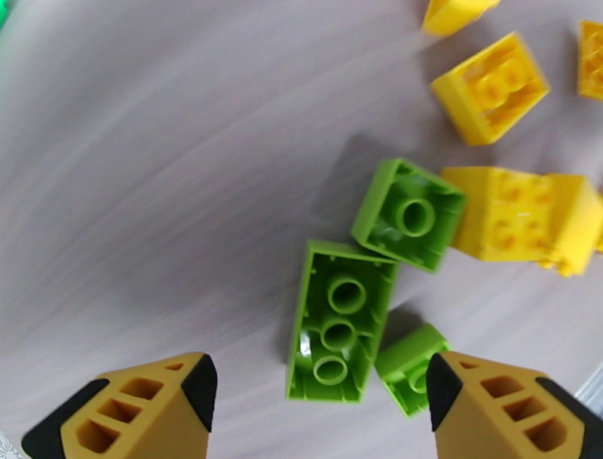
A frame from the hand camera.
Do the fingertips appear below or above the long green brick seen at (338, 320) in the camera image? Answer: below
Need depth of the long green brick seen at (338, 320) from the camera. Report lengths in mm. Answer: 106 millimeters
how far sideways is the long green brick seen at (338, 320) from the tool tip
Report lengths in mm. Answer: 8 millimeters right
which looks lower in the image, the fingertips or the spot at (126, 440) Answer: the spot at (126, 440)
